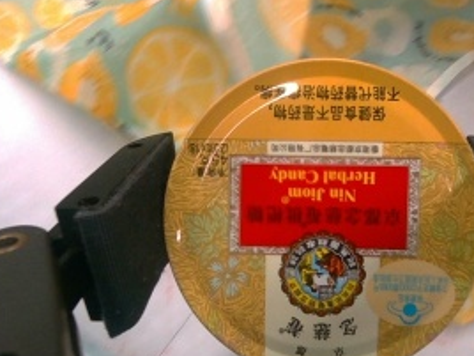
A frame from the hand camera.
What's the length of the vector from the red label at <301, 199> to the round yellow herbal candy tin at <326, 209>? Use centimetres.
0.5 cm.

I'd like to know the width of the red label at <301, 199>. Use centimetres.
1.3 cm.

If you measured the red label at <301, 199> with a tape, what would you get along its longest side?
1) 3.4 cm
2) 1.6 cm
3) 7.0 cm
1) 3.4 cm

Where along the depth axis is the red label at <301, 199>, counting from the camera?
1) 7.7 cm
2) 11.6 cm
1) 7.7 cm

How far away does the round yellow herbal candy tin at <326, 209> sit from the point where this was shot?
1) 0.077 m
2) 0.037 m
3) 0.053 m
1) 0.077 m

